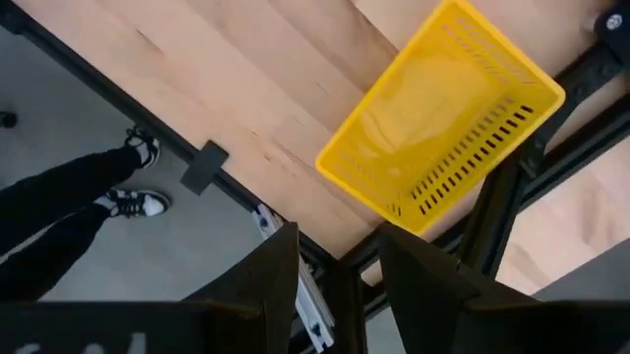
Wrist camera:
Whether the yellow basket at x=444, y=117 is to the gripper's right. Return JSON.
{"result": true}
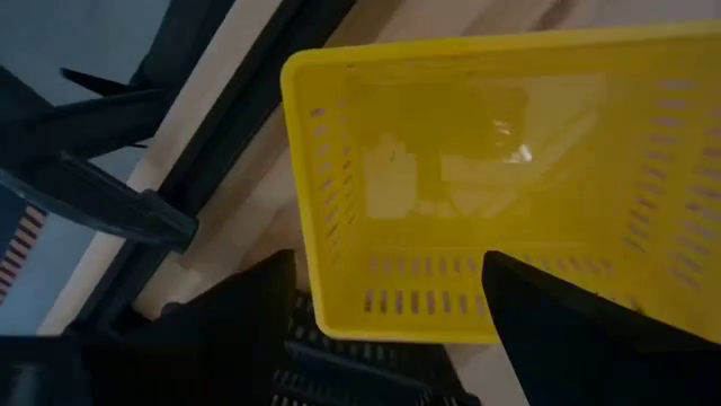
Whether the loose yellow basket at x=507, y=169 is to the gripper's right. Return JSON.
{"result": true}
